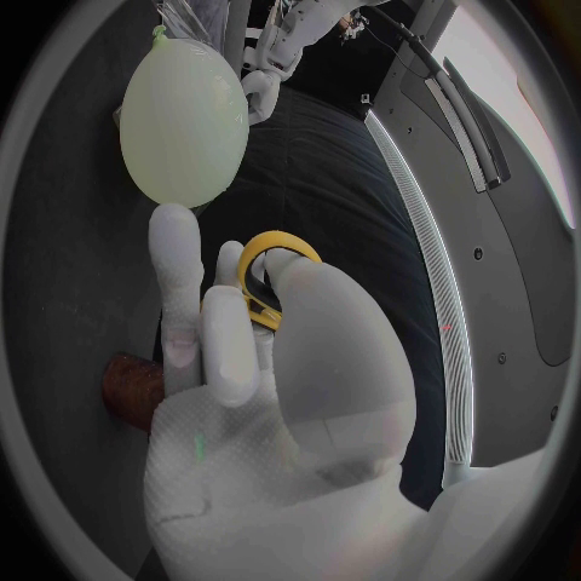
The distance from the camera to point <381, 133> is sixty-two inches.
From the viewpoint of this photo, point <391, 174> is fifty-eight inches away.
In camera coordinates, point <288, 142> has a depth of forty-three inches.
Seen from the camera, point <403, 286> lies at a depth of thirty-nine inches.
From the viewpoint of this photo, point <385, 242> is forty-two inches away.
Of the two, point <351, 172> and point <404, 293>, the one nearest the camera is point <404, 293>.
